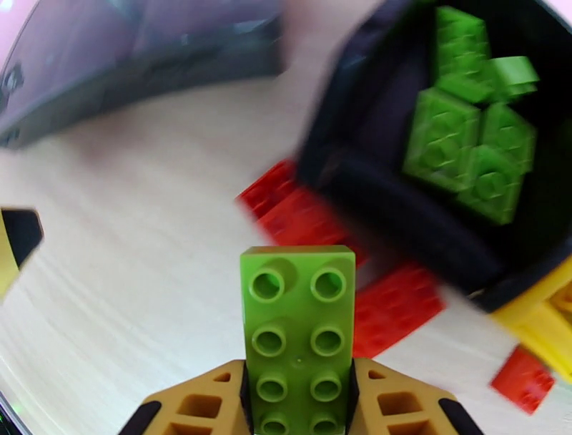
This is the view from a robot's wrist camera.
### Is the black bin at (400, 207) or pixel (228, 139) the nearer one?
The black bin at (400, 207)

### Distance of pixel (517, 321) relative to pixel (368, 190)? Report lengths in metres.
About 0.101 meters

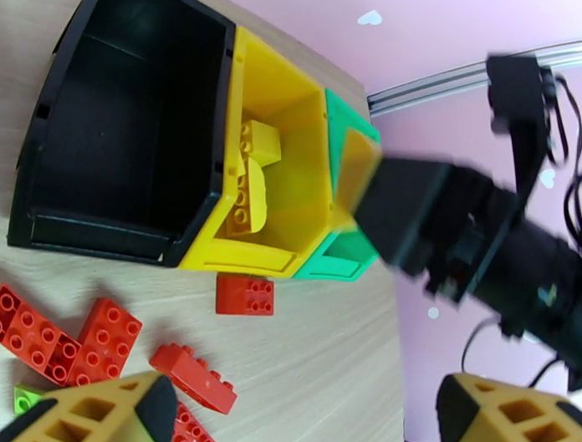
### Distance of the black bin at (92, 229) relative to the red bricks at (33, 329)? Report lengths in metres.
About 0.071 meters

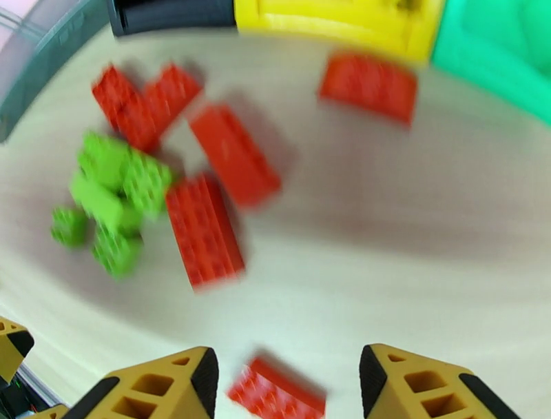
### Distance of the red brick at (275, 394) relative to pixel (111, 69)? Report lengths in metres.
About 0.277 meters

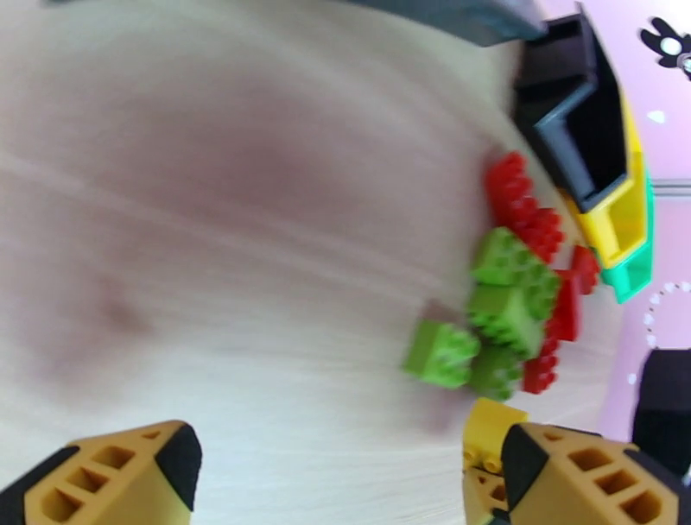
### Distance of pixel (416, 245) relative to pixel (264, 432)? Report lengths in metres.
About 0.122 meters

